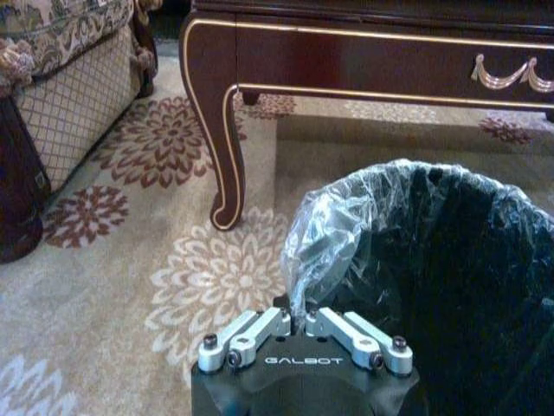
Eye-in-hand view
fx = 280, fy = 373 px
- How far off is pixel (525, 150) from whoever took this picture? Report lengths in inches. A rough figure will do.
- The depth is 48 in.
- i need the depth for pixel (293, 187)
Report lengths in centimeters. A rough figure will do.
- 94 cm.
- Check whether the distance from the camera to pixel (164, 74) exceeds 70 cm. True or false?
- true
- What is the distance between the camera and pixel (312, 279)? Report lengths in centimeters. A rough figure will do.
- The depth is 17 cm.
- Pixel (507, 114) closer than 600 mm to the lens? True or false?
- false
